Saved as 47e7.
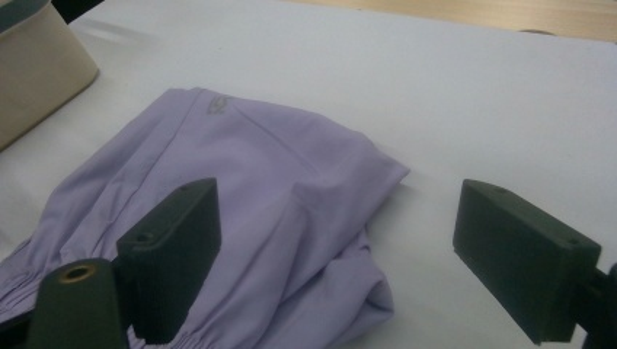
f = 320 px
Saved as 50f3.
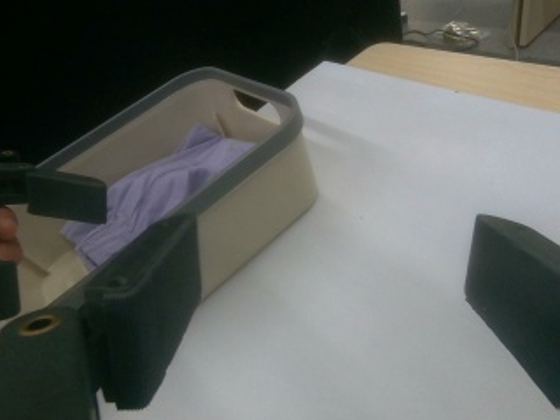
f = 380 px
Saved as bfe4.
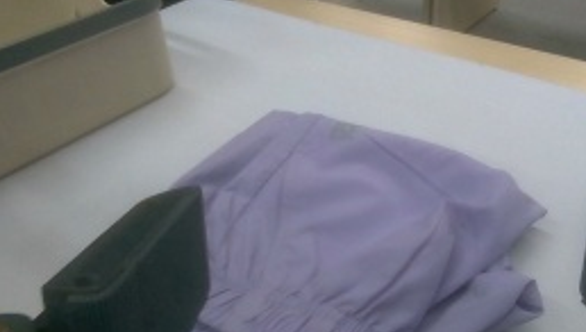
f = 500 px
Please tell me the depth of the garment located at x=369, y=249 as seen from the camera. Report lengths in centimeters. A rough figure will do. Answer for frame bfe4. Depth: 24 cm.
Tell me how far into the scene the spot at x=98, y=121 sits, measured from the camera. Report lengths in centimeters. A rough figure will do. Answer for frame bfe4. It's roughly 42 cm from the lens.
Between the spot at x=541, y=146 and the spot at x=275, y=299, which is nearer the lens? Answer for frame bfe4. The spot at x=275, y=299.
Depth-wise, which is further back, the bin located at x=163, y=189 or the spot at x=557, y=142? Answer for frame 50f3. The bin located at x=163, y=189 is the more distant one.
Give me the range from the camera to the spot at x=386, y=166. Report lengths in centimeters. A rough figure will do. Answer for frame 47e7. I'd estimate 17 cm.
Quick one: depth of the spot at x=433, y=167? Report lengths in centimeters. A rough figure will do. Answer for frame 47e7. About 19 cm from the camera.
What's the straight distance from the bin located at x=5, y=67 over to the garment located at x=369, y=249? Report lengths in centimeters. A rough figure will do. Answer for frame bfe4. That's roughly 28 cm.
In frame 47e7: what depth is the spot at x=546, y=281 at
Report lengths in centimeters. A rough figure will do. I'd say 7 cm.
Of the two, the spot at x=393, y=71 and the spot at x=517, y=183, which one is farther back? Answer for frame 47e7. The more distant is the spot at x=393, y=71.
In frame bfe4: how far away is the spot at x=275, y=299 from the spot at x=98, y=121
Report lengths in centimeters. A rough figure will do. 27 cm or so.
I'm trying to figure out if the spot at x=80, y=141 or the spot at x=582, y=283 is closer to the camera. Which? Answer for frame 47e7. The spot at x=582, y=283 sits closer.
